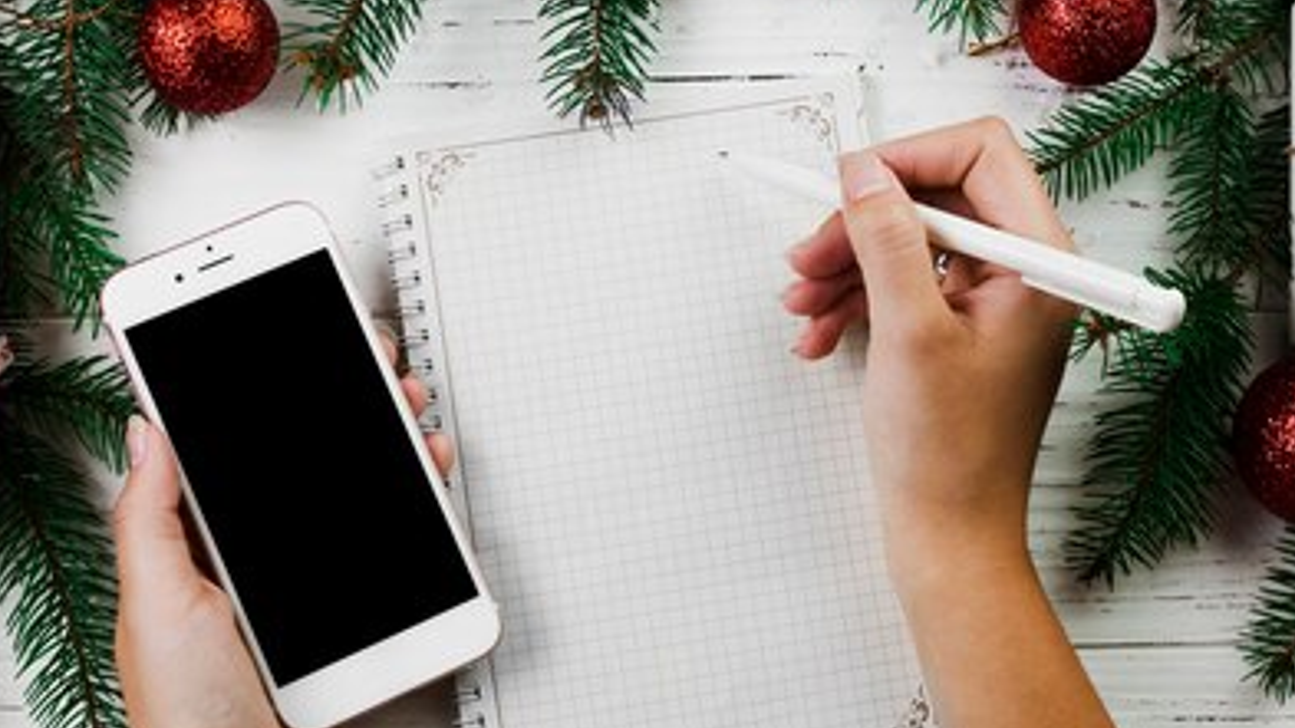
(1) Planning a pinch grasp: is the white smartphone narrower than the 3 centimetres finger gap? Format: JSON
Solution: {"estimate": false}
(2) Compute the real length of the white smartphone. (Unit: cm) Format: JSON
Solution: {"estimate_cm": 14.4}
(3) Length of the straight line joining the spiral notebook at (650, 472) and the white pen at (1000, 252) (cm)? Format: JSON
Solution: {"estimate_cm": 14.2}
